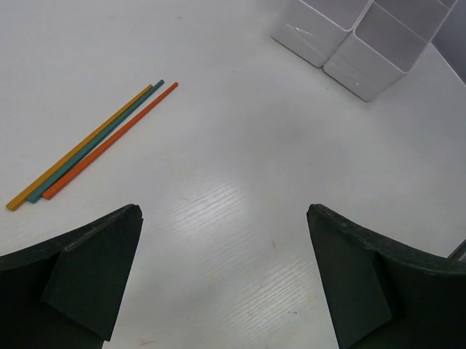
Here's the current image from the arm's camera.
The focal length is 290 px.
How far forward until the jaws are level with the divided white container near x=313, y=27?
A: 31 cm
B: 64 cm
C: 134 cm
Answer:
A
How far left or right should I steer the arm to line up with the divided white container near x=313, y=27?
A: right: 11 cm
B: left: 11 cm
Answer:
A
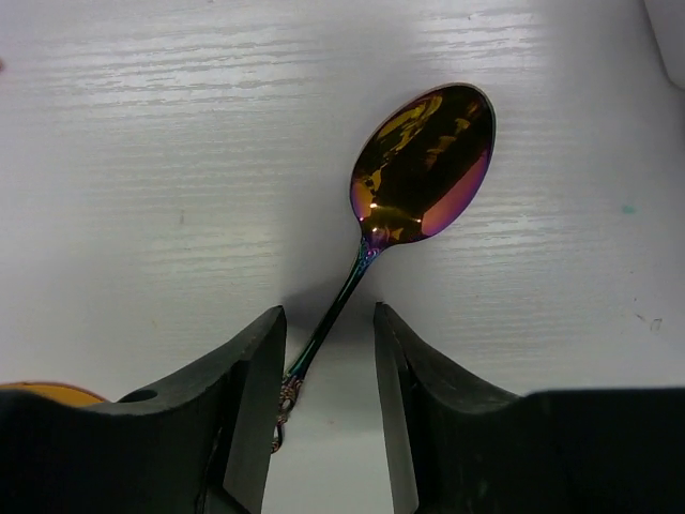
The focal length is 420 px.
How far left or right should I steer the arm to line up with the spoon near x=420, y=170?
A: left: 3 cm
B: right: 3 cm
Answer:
B
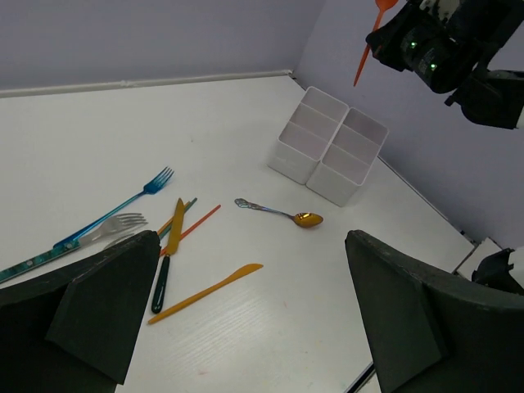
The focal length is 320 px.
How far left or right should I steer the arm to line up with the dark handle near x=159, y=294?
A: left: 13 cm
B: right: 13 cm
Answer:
A
